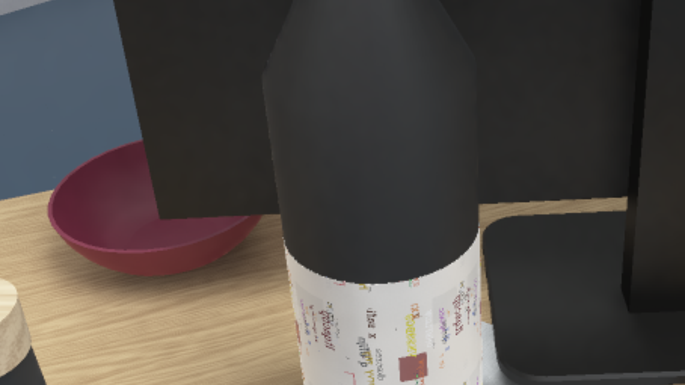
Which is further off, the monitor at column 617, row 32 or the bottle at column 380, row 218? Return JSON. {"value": "monitor"}
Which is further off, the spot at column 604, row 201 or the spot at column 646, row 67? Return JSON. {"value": "spot at column 604, row 201"}
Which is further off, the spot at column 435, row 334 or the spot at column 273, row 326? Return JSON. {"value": "spot at column 273, row 326"}
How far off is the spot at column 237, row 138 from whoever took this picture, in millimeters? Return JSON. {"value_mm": 586}
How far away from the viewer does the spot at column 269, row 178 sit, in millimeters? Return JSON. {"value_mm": 599}
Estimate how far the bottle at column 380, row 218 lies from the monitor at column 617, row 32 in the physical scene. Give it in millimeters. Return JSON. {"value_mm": 219}
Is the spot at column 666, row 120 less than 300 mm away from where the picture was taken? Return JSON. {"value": false}
